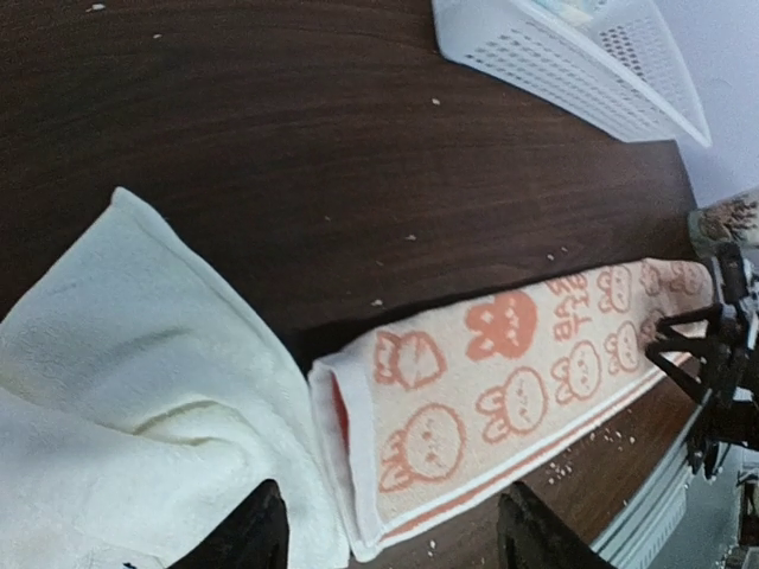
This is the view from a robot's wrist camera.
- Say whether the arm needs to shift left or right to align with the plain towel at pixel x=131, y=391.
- Confirmed: left.
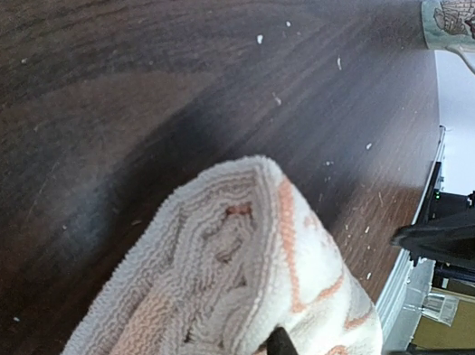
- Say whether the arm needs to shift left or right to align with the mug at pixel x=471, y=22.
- Confirmed: right.
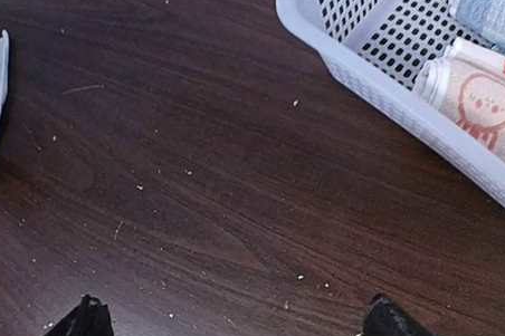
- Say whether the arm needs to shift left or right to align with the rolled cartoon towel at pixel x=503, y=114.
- Confirmed: right.
